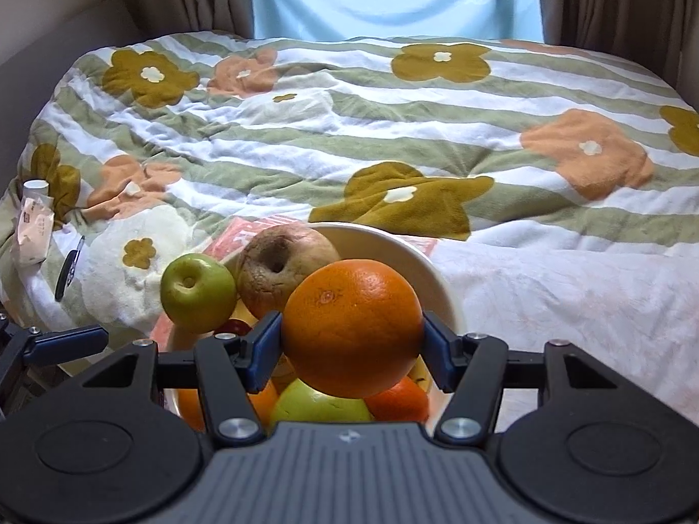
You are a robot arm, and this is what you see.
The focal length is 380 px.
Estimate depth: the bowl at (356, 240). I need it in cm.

28.4 cm

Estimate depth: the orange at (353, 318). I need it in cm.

11.5 cm

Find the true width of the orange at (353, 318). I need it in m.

0.048 m

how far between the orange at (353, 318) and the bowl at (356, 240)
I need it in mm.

169 mm

